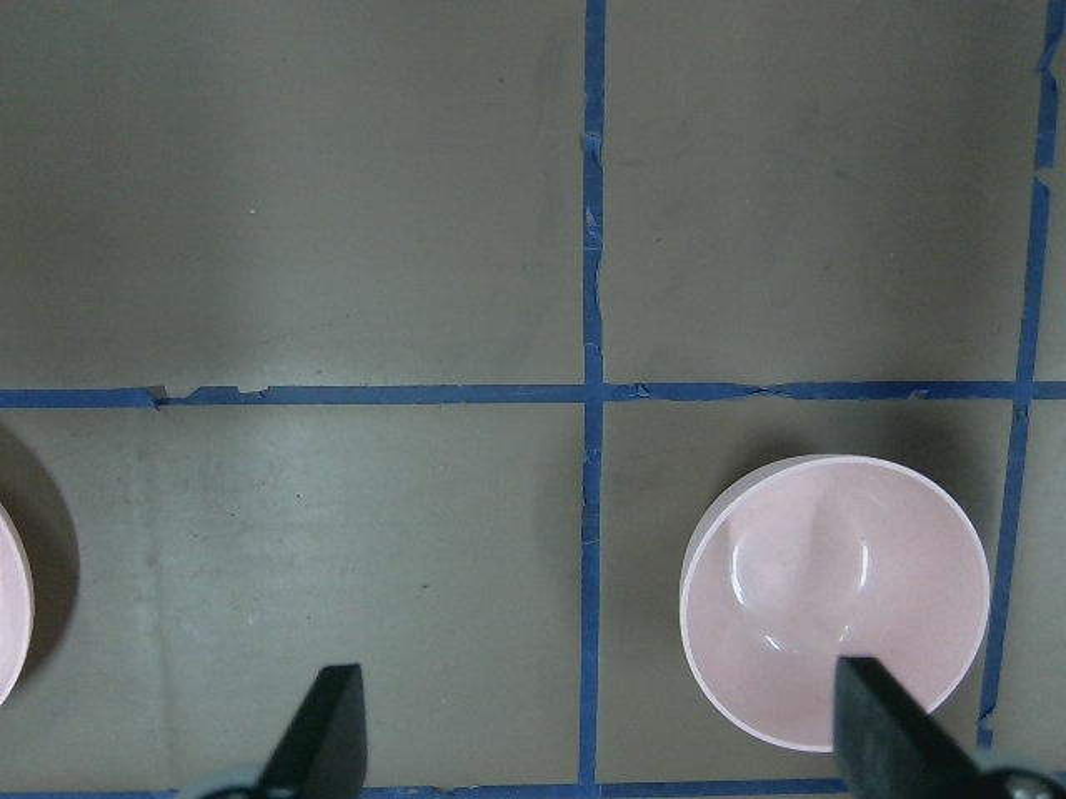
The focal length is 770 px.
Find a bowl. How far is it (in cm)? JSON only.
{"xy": [831, 600], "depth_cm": 43.2}
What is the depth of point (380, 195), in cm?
39.4
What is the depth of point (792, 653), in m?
0.425
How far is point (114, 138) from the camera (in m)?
0.387
